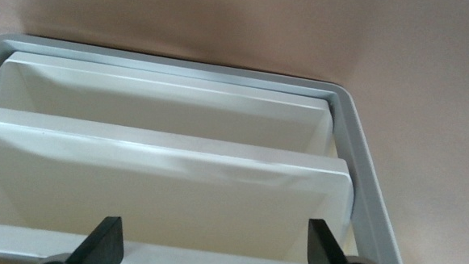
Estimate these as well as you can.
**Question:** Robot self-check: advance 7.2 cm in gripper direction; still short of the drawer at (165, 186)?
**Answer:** no

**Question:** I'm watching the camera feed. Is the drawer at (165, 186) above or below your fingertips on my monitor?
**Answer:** above

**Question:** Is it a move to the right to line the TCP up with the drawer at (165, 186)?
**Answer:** no

